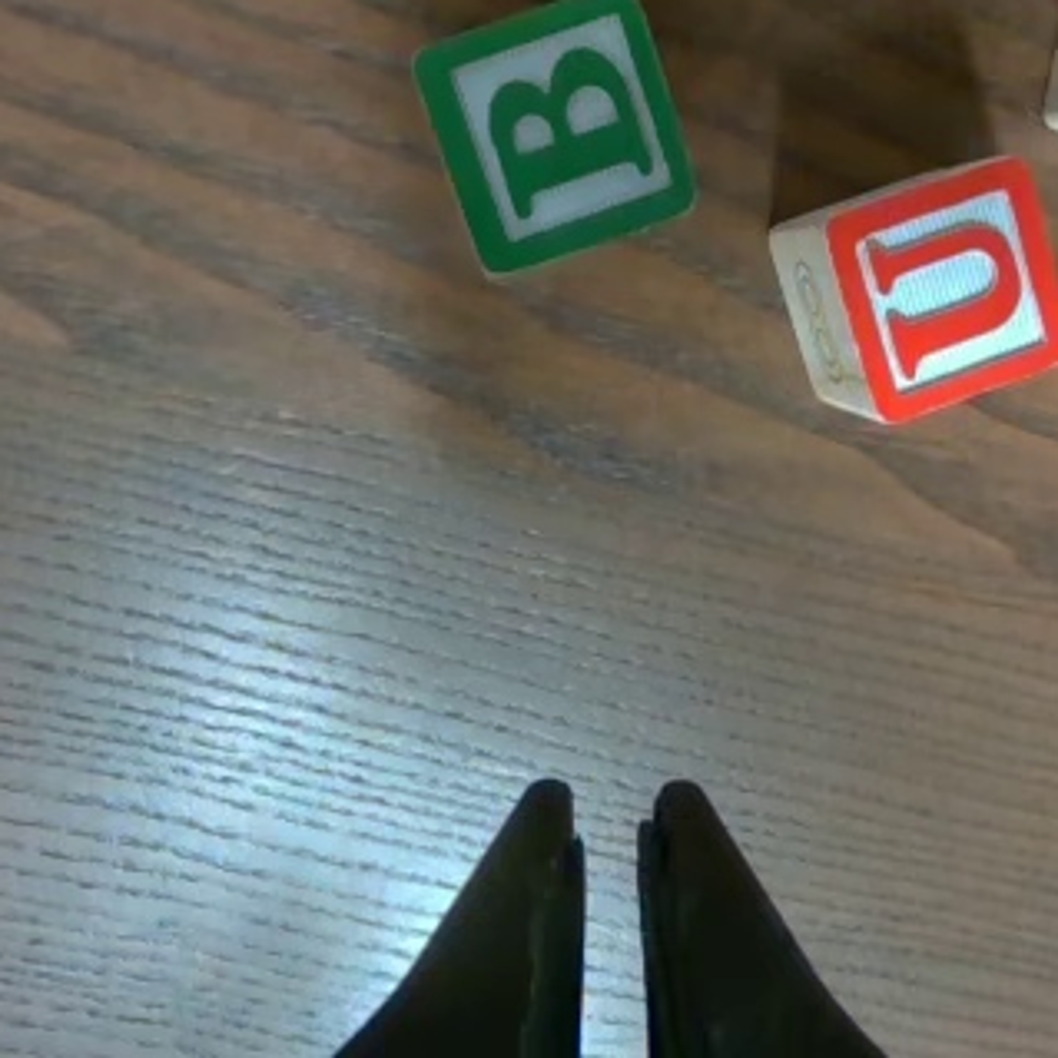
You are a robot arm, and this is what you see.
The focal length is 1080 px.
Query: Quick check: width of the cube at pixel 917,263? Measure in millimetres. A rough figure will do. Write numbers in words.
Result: thirty-seven millimetres
